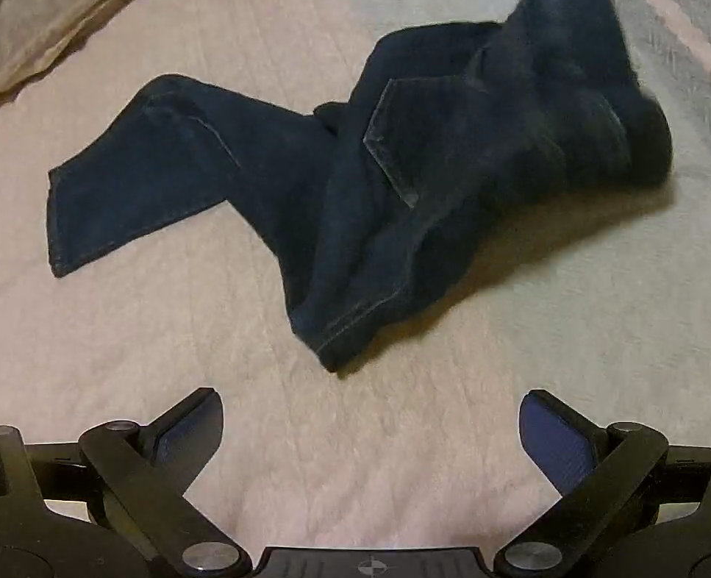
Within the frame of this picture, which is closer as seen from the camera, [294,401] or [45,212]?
[294,401]

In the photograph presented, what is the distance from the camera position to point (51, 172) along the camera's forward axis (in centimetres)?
68.9

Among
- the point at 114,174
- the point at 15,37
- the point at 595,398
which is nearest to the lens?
the point at 595,398

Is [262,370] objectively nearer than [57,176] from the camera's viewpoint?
Yes

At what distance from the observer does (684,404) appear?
33.9 cm

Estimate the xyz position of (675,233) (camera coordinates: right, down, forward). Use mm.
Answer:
(255, -42, 380)

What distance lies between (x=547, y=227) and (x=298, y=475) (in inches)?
11.39

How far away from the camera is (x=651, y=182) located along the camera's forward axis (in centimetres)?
38.9

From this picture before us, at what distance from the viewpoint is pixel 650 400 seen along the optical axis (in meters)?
0.351

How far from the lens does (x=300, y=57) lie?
1.895 ft

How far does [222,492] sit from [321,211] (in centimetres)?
26.7

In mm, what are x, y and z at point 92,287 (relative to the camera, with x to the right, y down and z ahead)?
(-313, 1, 595)

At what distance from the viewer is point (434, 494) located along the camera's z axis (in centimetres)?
39.4

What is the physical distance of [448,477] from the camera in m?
0.393

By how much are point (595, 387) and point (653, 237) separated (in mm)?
129

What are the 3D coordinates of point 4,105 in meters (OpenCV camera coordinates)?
(-0.663, -0.333, 0.825)

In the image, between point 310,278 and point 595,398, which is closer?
point 595,398

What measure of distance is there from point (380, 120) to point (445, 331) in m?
0.196

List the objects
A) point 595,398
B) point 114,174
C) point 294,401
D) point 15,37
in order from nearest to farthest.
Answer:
point 595,398, point 294,401, point 114,174, point 15,37

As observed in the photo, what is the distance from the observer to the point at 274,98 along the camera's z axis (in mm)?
573

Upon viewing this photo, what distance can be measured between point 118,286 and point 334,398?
29.8cm

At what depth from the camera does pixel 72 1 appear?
727 millimetres

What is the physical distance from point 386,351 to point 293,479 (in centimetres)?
13.4
